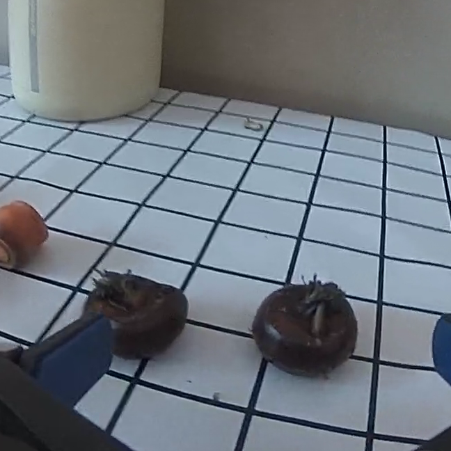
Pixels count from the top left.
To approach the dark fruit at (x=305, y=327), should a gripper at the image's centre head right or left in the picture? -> right
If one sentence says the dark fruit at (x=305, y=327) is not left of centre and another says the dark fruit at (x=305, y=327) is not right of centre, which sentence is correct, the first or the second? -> the first
